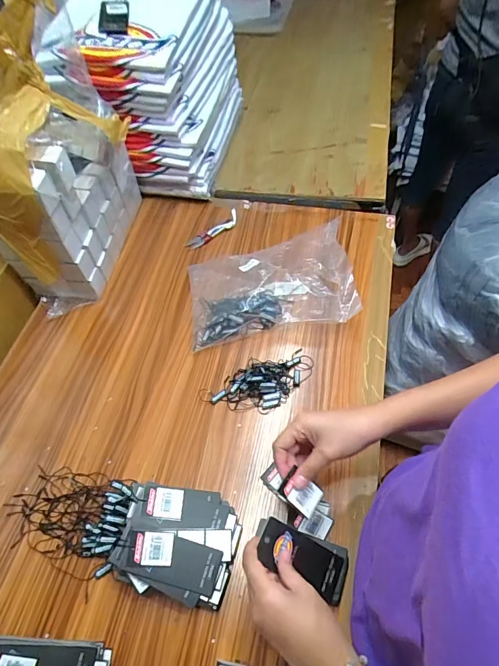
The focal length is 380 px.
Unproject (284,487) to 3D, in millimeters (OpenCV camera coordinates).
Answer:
(38, 170, 396)

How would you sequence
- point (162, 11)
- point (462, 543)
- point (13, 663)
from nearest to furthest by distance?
point (462, 543) → point (13, 663) → point (162, 11)

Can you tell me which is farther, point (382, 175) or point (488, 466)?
point (382, 175)

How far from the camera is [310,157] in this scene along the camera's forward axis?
3.001 feet

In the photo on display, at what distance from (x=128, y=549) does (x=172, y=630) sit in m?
0.113

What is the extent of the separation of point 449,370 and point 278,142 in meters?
0.687

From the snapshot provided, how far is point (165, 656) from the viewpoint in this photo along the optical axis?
386 millimetres

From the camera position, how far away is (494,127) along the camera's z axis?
51.68 inches

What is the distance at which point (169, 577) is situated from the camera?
0.395 metres

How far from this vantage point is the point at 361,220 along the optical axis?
31.15 inches

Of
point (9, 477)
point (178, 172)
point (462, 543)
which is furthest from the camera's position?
point (178, 172)

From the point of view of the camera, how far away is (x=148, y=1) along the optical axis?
858 mm

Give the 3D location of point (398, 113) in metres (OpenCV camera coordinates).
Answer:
(0.587, -0.841, 1.637)

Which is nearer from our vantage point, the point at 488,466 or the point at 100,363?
the point at 488,466

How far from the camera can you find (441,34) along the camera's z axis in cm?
171.5

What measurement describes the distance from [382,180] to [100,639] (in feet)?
2.993

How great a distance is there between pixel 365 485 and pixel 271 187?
0.633 meters

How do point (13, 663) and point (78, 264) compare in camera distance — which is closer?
point (13, 663)

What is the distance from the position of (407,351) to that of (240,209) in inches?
23.45

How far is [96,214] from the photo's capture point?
27.04 inches

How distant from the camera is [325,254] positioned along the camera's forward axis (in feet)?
2.267

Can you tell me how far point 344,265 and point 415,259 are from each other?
4.828 feet

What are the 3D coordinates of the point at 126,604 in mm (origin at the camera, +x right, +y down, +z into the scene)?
(-146, 324, 415)
